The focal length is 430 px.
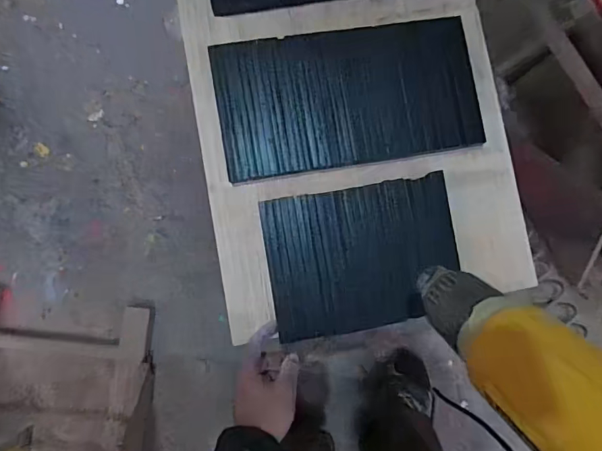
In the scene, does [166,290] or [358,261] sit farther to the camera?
[166,290]

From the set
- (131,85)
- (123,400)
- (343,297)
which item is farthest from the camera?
(131,85)

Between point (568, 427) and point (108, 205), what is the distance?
1067 mm

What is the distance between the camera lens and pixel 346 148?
0.549 meters

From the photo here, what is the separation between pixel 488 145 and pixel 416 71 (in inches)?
5.46

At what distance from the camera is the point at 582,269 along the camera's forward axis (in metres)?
0.964

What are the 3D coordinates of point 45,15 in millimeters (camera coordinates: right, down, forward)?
(-627, -521, 1096)

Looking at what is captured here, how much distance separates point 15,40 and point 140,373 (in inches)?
34.06

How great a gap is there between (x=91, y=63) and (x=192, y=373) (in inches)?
31.38

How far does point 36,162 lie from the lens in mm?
1073

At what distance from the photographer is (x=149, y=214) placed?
1.067 meters

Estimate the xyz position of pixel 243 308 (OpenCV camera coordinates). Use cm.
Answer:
(-7.0, 10.3, 54.7)

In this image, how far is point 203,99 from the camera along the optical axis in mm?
563

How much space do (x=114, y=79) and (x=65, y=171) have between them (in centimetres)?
25.3

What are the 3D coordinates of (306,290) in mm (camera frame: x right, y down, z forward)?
(8, 79, 535)

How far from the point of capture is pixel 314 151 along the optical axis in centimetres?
54.7

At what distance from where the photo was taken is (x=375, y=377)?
102.3 centimetres

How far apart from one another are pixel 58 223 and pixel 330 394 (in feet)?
2.542

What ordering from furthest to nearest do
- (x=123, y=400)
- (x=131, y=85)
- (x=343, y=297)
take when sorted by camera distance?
(x=131, y=85) > (x=123, y=400) > (x=343, y=297)

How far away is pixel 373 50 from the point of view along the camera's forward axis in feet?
1.821

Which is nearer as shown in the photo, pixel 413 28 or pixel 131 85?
pixel 413 28

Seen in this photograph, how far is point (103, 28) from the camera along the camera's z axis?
3.573 feet

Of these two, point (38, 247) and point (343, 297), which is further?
point (38, 247)
